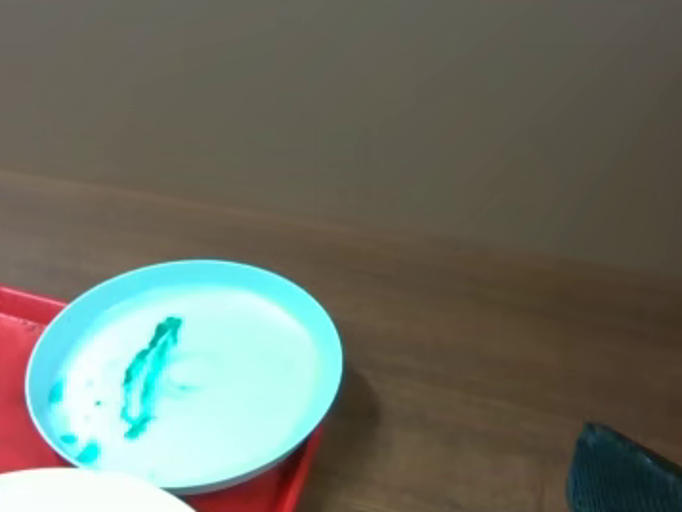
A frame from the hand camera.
Compare the surface at <216, 170> with the surface at <667, 333>: which one is closer to the camera?
the surface at <667, 333>
Under 30 cm from the camera, the surface at <661, 243>? True or false?
false
Tell me the distance from the viewpoint to the surface at <575, 239>.
61.5 cm
Give me the depth of the surface at <535, 237>.
62.0 cm
